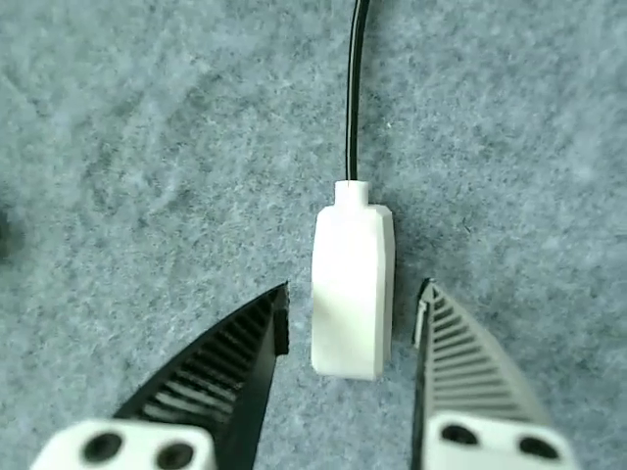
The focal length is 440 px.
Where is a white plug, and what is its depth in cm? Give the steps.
Location: (354, 240)
Opposite edges: (348, 378), (357, 181)
Apparent size = √((357 − 348)² + (378 − 181)²) = 197 px
Real size ≈ 5.7 cm
Distance = focal length × real size / apparent size = 440 × 5.7 / 197 = 12.7 cm
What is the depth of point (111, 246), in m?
0.159
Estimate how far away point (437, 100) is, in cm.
13.4
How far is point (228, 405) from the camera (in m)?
0.087
